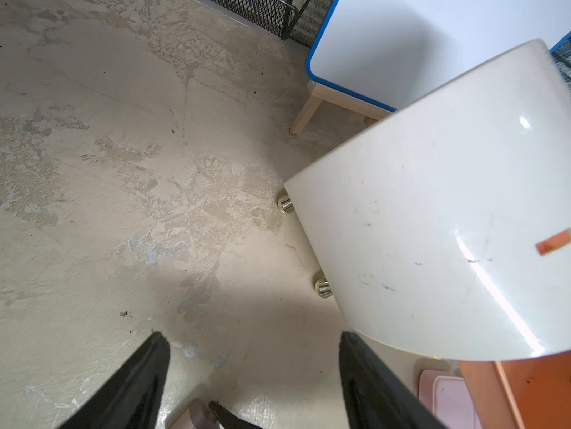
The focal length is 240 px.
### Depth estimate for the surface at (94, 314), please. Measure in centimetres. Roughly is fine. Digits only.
23

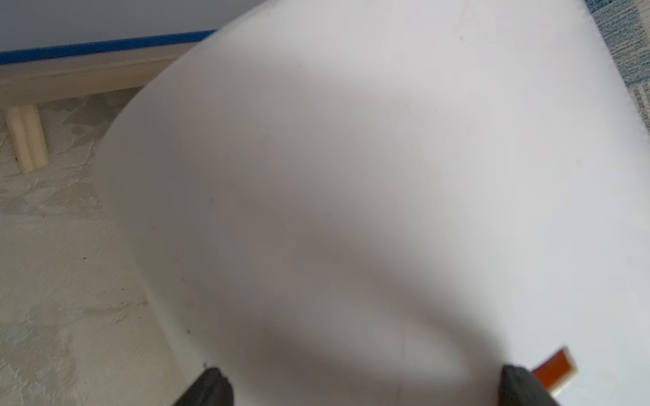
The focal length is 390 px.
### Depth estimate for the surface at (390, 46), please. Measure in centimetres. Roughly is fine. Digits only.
9

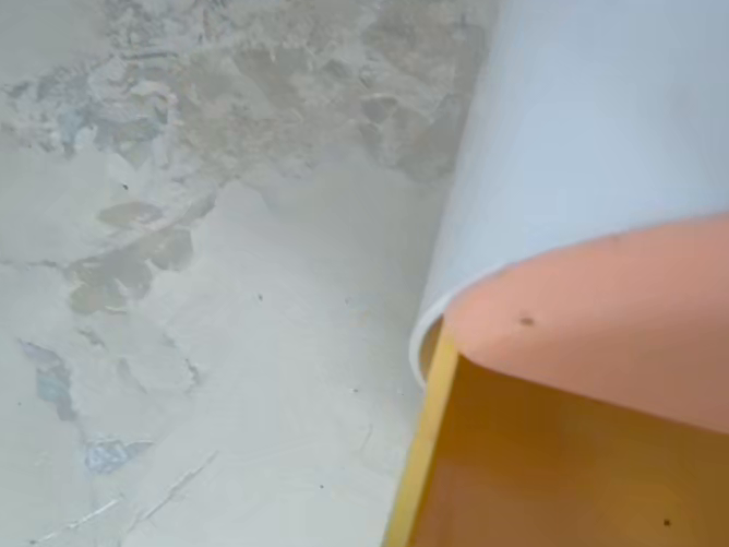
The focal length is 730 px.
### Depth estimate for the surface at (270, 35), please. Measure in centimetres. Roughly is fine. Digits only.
35

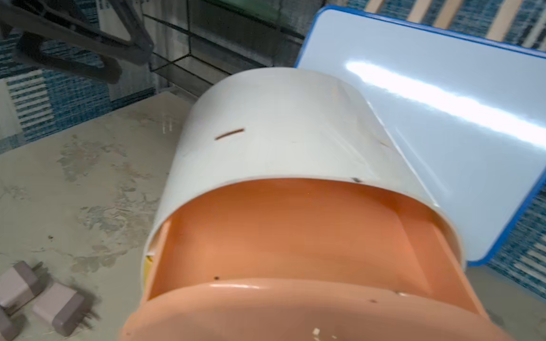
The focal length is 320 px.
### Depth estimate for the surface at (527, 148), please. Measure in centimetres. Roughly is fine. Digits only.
39

